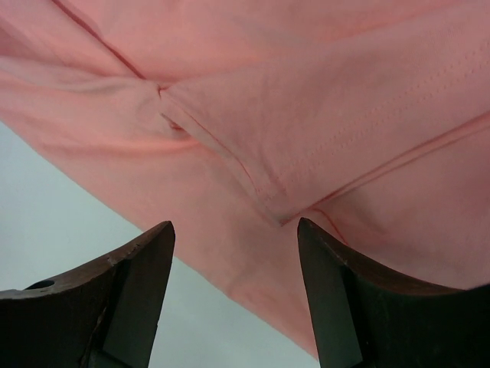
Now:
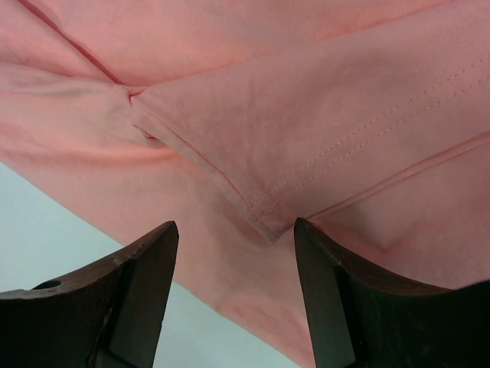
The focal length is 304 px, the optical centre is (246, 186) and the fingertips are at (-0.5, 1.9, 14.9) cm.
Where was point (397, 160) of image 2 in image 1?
[394, 146]
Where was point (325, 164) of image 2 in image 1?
[330, 150]
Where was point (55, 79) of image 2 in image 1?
[93, 78]
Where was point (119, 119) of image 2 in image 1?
[148, 111]
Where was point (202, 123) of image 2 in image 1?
[220, 112]
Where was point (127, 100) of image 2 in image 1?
[157, 93]
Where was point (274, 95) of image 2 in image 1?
[284, 89]
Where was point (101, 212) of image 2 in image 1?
[125, 200]
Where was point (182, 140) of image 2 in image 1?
[202, 127]
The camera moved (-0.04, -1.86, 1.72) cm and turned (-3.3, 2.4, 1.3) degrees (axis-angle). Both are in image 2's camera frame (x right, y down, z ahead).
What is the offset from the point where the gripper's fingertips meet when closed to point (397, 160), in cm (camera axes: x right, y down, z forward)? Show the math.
Same point in image 1: (394, 146)
Lens distortion: small
Corrected for the turn = (394, 146) rotated by (3.3, -2.4, -1.3) degrees = (379, 126)
Parallax in y = 126 - 160 = -34 px
Pixels from centre = 126 - 186 = -60 px
Depth = (focal length * move down - pixels from centre * move ahead) / parallax = (304 * (-1.86) - (-60) * 1.72) / (-34) = (-565.44 - (-103.2)) / (-34) = -462.24 / (-34) = 13.6 cm
Right of the camera = (x - centre x) * depth / focal length = (397 - 246) * 13.6 / 304 = 6.8 cm
Down from the camera = (y - centre y) * depth / focal length = (160 - 186) * 13.6 / 304 = -1.2 cm
Offset = (right, down, depth) - fingertips = (6.8, -1.2, 13.6) - (-0.5, 1.9, 14.9) = (7.3, -3.1, -1.3) cm
Would closing now pinch that exact spot? no
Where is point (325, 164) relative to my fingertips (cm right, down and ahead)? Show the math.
Same point in image 1: (330, 150)
Lens distortion: small
Corrected for the turn = (330, 150) rotated by (3.3, -2.4, -1.3) degrees = (316, 131)
Parallax in y = 131 - 164 = -33 px
Pixels from centre = 131 - 186 = -55 px
Depth = (focal length * move down - pixels from centre * move ahead) / parallax = (304 * (-1.86) - (-55) * 1.72) / (-33) = (-565.44 - (-94.6)) / (-33) = -470.84 / (-33) = 14.3 cm
Right of the camera = (x - centre x) * depth / focal length = (325 - 246) * 14.3 / 304 = 3.7 cm
Down from the camera = (y - centre y) * depth / focal length = (164 - 186) * 14.3 / 304 = -1.0 cm
Offset = (right, down, depth) - fingertips = (3.7, -1.0, 14.3) - (-0.5, 1.9, 14.9) = (4.2, -2.9, -0.6) cm
Would closing now pinch that exact spot? no
